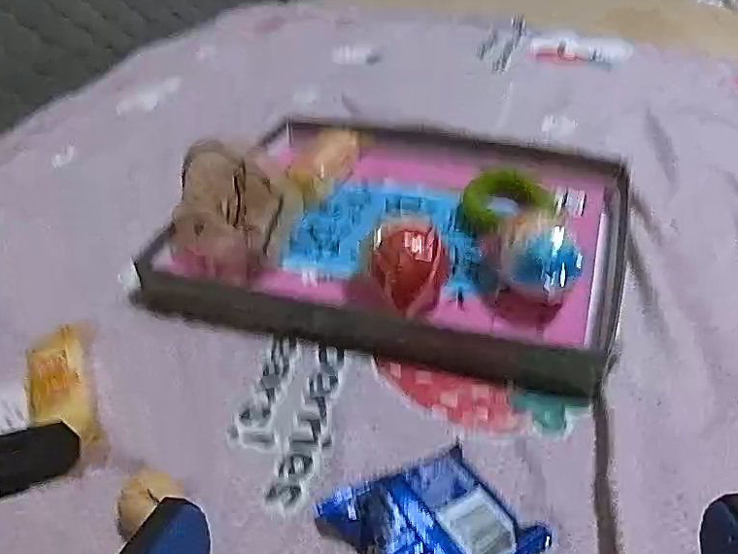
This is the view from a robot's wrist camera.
For the small toy at pixel (x=407, y=257) versus the blue snack packet, the deeper object is the small toy.
From the image, the width of the small toy at pixel (x=407, y=257) is estimated at 4.4 cm.
